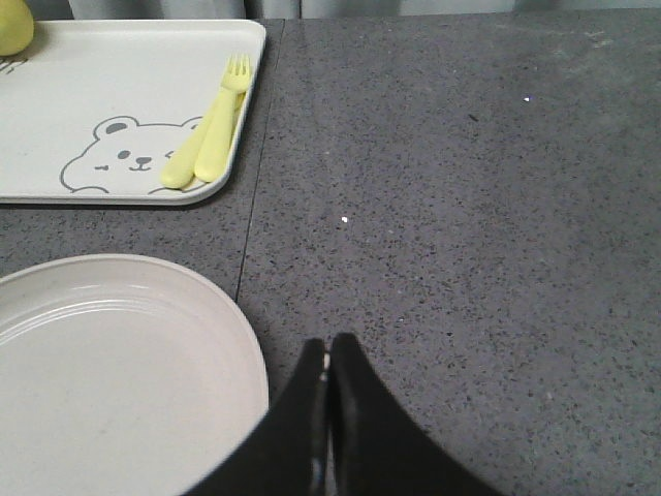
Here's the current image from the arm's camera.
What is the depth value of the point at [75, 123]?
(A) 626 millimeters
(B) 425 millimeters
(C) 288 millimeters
(B)
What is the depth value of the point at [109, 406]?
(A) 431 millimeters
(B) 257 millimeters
(B)
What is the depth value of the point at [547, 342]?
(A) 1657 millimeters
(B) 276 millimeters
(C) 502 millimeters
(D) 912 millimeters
(B)
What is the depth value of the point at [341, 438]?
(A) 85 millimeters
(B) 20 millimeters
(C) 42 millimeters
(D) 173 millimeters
(A)
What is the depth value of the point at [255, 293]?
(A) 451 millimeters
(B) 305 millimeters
(B)
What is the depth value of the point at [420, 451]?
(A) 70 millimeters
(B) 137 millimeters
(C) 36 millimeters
(A)
